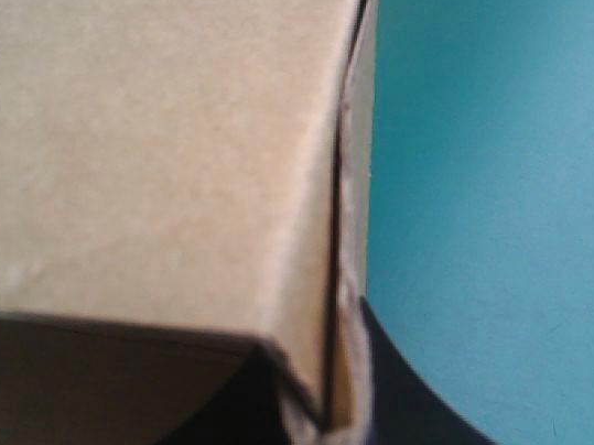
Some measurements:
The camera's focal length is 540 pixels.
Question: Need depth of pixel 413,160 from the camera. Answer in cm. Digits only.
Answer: 30.9

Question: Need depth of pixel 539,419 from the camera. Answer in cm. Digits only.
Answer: 22.7

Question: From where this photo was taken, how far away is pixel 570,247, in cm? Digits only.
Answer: 26.5

